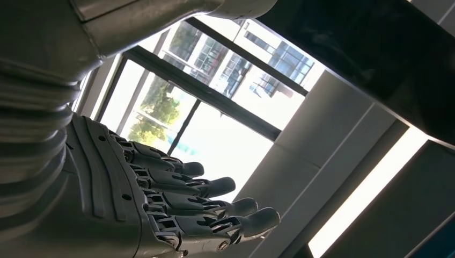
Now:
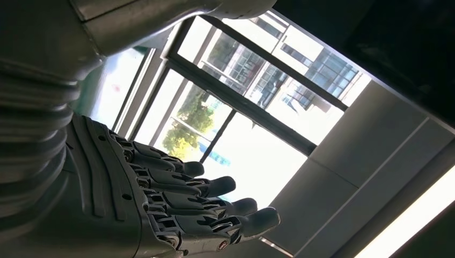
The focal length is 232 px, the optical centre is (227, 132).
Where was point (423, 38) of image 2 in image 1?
[362, 25]
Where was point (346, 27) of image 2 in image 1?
[291, 13]
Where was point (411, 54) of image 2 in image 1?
[352, 40]
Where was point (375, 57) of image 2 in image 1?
[320, 44]
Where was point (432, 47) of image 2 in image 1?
[369, 33]
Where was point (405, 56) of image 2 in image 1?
[347, 42]
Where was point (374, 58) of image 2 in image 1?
[319, 44]
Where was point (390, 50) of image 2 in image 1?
[333, 36]
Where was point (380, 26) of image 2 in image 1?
[323, 12]
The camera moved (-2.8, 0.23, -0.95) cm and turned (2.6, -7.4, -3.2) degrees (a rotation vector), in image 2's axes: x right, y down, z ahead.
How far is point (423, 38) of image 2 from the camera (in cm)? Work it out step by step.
In image 1: (362, 25)
Lens distortion: small
Corrected for the turn = (362, 25) rotated by (-2.6, 7.4, 3.2) degrees = (408, 38)
Parallax in x = 408 - 423 = -15 px
Pixels from centre = 408 - 227 = 181 px
Depth = (focal length × move right - pixels from centre × move ahead) / parallax = (232 × (-2.8) - 181 × (-0.95)) / (-15) = (-649.6 - (-171.95)) / (-15) = -477.65 / (-15) = 31.8 cm
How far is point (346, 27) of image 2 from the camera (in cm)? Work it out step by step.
In image 1: (291, 13)
Lens distortion: small
Corrected for the turn = (291, 13) rotated by (-2.6, 7.4, 3.2) degrees = (329, 25)
Parallax in x = 329 - 346 = -17 px
Pixels from centre = 329 - 227 = 102 px
Depth = (focal length × move right - pixels from centre × move ahead) / parallax = (232 × (-2.8) - 102 × (-0.95)) / (-17) = (-649.6 - (-96.9)) / (-17) = -552.7 / (-17) = 32.5 cm
